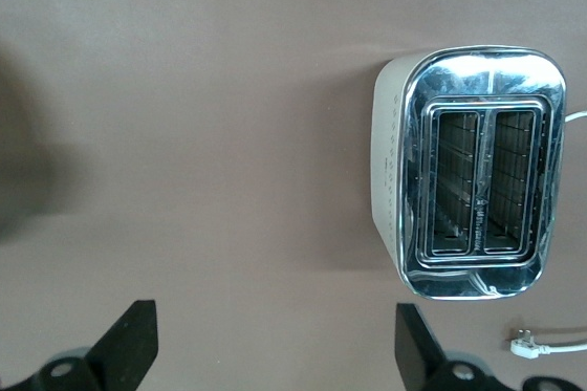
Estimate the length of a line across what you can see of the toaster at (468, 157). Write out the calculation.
Real size ≈ 24.4 cm
Opposite edges: (468, 47), (468, 298)
Size in pixels = 298 − 47 = 251 px
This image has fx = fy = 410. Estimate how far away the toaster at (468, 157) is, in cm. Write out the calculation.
Distance = focal length × real size / size in pixels = 410 × 24.4 / 251 = 39.9 cm
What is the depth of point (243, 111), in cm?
54.0
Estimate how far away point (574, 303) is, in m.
0.614
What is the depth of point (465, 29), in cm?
52.4
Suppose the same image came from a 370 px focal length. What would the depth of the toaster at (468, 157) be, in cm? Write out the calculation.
Distance = focal length × real size / size in pixels = 370 × 24.4 / 251 = 36.0 cm
